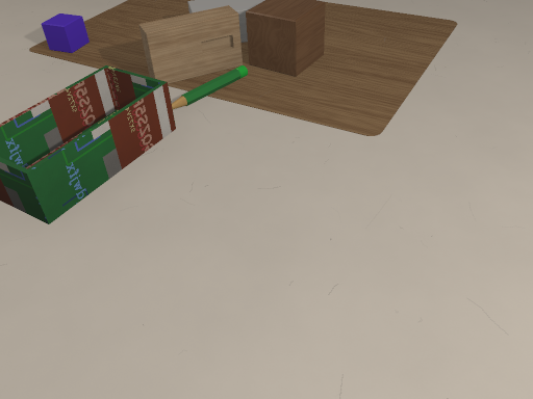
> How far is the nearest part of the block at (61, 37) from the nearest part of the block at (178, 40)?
113 millimeters.
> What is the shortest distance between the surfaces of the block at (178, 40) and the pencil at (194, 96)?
16 millimeters.
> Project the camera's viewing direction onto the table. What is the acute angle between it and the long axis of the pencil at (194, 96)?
46 deg.
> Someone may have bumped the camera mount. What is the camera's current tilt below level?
40 deg.
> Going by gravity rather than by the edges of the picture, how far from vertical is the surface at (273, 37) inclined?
0 deg.
